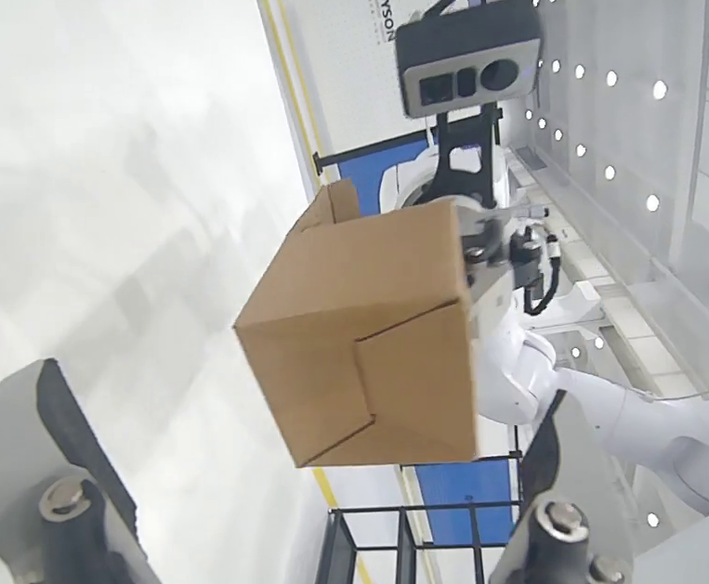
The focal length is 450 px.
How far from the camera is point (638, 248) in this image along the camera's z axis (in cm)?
590.5

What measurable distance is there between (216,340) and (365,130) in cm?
289.4

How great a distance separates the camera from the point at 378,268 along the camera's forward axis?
0.168 m

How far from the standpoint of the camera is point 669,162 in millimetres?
5321

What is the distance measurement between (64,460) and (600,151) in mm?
7498

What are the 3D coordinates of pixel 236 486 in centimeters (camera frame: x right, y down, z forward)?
(-9.8, 16.0, 34.5)

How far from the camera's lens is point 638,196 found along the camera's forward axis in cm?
591.0

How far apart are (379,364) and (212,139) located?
0.328 metres

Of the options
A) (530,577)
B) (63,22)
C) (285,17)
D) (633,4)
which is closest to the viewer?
(530,577)

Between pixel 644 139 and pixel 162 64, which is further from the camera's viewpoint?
pixel 644 139

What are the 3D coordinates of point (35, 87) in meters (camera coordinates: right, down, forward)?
(-0.157, -0.101, 0.222)

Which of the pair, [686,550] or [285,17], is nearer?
[686,550]

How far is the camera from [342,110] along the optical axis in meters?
3.012

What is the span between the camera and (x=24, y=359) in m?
0.181

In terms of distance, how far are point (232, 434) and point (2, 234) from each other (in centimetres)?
22.8

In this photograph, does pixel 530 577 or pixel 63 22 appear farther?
pixel 63 22

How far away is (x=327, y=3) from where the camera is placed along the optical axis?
276.3cm

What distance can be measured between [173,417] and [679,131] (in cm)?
626.8

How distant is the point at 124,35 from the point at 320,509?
7.402 feet

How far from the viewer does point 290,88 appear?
115.78 inches

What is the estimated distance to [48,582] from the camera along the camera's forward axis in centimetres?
5.5

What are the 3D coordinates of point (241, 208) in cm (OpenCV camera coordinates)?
(-11.1, -8.1, 45.0)

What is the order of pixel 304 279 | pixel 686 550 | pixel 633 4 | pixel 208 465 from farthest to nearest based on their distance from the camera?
1. pixel 633 4
2. pixel 686 550
3. pixel 208 465
4. pixel 304 279
